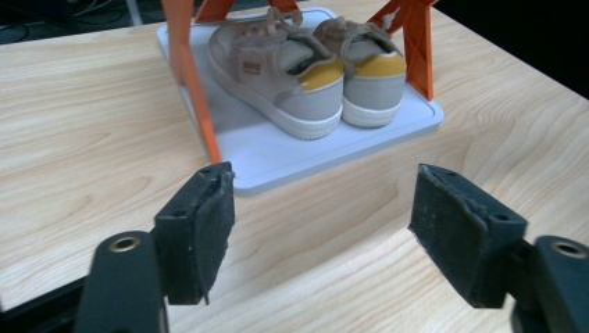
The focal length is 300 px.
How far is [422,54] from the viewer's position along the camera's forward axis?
1.033ft

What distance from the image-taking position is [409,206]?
250mm

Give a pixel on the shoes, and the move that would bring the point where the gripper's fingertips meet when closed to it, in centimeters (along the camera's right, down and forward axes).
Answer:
[309,68], offset (0.1, -8.3, 11.9)

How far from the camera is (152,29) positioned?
0.371 meters

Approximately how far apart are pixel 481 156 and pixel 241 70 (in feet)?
0.809

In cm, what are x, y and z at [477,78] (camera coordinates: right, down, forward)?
(23.5, -11.4, 38.6)

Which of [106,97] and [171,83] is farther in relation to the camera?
[171,83]

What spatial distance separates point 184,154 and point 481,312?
25.2 cm

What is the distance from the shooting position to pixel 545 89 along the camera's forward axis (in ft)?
1.272

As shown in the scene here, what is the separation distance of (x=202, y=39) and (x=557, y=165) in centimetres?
40.4

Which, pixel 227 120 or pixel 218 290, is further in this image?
pixel 227 120

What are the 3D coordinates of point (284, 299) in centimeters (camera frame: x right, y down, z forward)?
(-0.7, 8.5, 19.4)

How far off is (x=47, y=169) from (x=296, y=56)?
0.216 m

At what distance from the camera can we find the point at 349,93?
0.874ft

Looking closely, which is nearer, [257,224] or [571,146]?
[257,224]

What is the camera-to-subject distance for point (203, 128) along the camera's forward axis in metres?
0.227

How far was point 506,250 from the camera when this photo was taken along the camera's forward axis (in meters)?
0.070

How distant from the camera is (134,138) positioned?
262 millimetres
